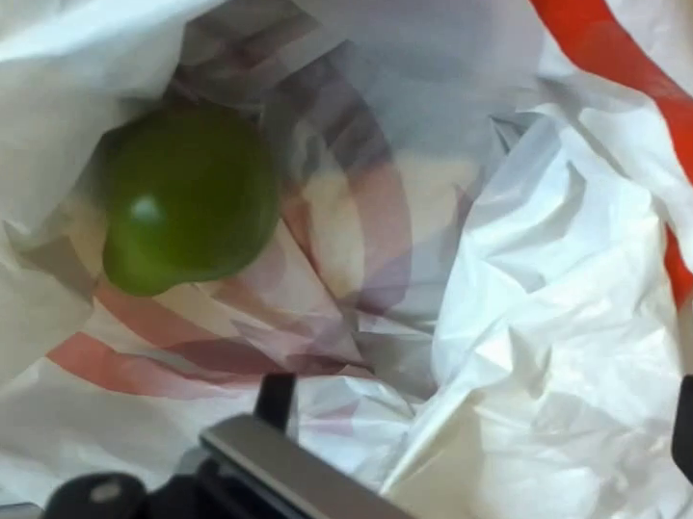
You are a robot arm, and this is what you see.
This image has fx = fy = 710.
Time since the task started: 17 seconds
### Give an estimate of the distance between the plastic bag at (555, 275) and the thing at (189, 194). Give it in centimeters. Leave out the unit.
13.9

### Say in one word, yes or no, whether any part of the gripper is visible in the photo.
Yes

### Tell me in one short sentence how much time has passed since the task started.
17 seconds have passed since the task started.

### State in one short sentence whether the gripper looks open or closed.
The gripper looks open, with its visible parts set well apart.

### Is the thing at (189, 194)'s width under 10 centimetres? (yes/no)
Yes.

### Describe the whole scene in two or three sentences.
The camera looks down into a crumpled white plastic bag with red or orange curved stripes. A shiny, rounded green object that looks like a fruit or vegetable sits inside it on the left. Dark and grey gripper parts show along the bottom and at the right edge.

